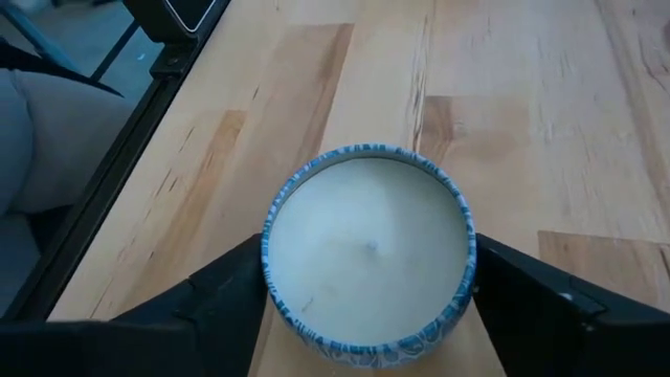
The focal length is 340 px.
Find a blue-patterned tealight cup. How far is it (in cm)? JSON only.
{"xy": [392, 354], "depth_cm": 8.0}
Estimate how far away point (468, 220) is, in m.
0.091
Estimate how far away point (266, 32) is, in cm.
21.2
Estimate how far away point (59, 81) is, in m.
0.595
